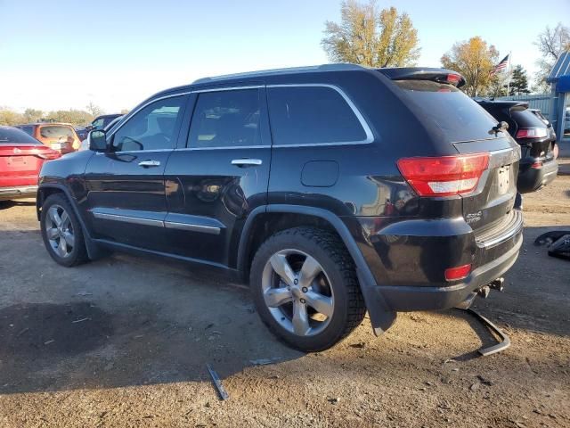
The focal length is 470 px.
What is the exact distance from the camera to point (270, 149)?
3.37 meters

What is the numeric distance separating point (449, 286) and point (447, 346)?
79 cm

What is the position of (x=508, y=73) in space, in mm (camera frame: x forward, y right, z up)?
(51375, 24378, 15327)

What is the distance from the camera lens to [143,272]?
512 cm

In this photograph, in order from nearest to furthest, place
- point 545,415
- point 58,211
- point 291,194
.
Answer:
point 545,415 → point 291,194 → point 58,211

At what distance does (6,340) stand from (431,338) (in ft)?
10.5

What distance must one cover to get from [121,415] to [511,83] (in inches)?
2641

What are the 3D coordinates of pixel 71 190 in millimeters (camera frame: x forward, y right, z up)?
(4980, -2259, 250)

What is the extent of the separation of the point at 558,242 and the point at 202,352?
13.6 feet

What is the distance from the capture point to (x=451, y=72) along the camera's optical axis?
339 centimetres

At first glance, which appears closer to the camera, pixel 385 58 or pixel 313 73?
pixel 313 73

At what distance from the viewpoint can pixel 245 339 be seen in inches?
139

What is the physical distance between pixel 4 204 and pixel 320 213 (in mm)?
8922

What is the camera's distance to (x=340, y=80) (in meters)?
3.14

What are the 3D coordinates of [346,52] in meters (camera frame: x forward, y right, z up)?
(50.75, 6.59, 17.45)

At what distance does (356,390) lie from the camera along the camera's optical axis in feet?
9.32

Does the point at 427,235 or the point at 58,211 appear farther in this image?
the point at 58,211

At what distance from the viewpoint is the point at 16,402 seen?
2.81 meters

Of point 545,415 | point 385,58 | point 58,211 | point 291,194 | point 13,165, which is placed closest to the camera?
point 545,415

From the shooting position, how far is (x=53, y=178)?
518cm

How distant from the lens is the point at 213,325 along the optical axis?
3.77 meters

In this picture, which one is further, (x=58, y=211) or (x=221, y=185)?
(x=58, y=211)

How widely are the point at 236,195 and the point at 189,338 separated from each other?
1.14 metres
